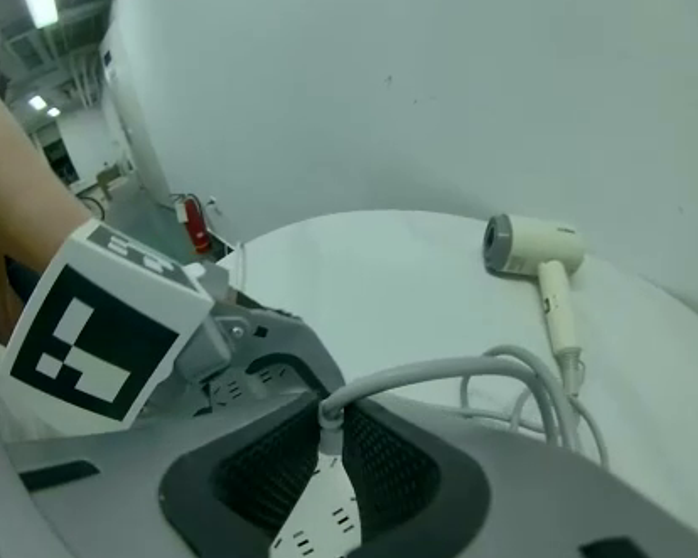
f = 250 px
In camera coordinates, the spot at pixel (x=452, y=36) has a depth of 271 mm.
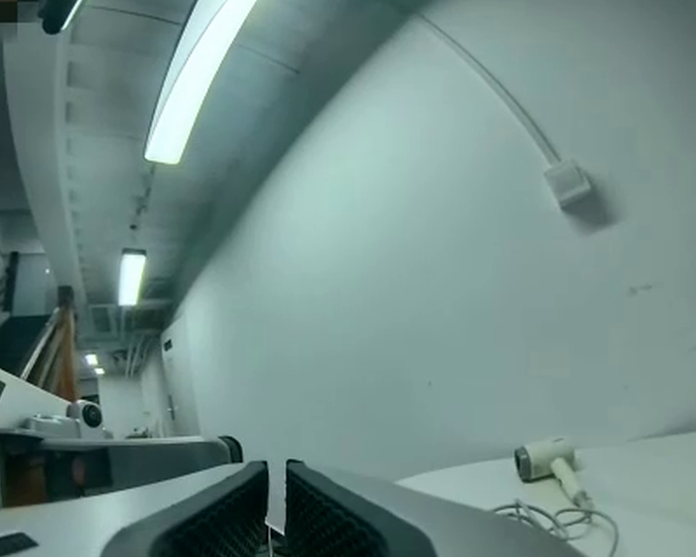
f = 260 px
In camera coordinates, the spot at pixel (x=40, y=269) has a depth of 2281 mm.
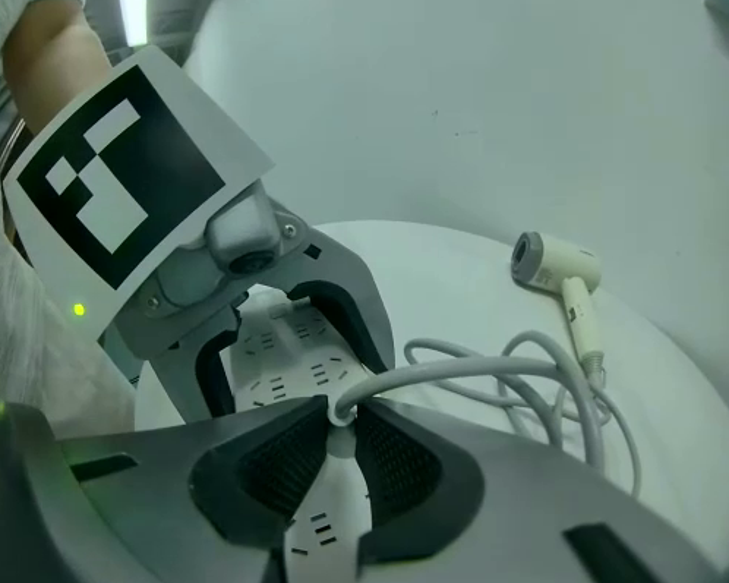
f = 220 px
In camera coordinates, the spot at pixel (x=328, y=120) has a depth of 564 mm.
